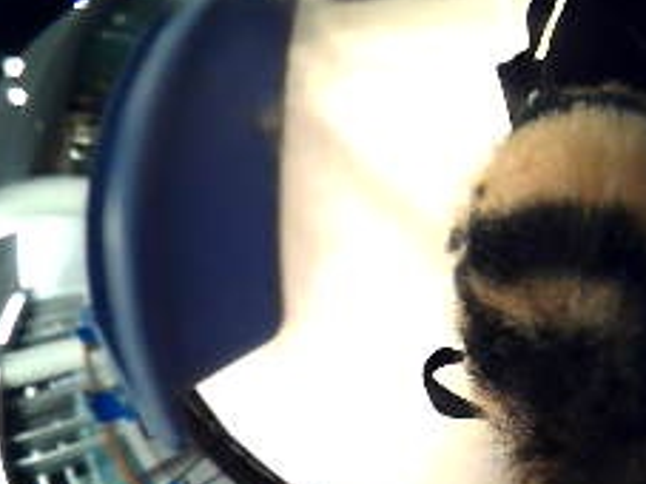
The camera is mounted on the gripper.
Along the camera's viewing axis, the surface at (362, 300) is 13.4 centimetres out.
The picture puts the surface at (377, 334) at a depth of 13.0 centimetres.
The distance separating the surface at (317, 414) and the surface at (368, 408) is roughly 4.6 centimetres.
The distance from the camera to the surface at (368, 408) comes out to 12.9 centimetres.
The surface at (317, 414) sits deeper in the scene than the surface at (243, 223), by 3.3 centimetres.
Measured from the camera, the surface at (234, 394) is 18.4 centimetres away.
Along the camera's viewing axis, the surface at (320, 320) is 14.6 centimetres out.
